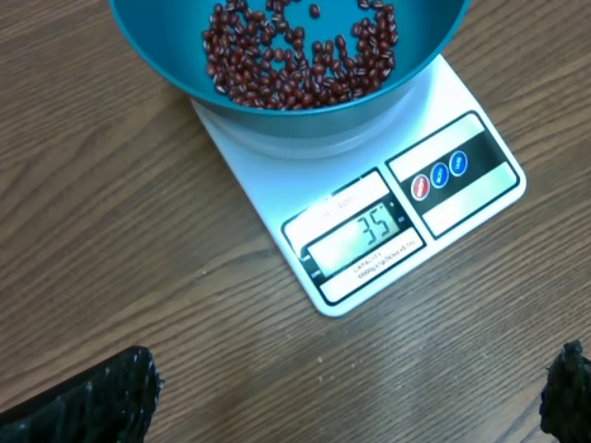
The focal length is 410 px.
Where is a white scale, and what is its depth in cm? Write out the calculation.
Position in the image: (364, 207)
Edges: (259, 215), (465, 88)
Apparent size = sqrt((465 - 259)**2 + (215 - 88)**2) = 242 px
Actual size ~ 15.0 cm
Distance from the camera = focal length * actual size / apparent size = 410 * 15.0 / 242 = 25.4 cm
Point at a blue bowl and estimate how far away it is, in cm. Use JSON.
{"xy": [161, 20], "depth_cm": 20.7}
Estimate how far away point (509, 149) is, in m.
0.276
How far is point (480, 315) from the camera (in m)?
0.251
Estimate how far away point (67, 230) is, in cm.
25.4
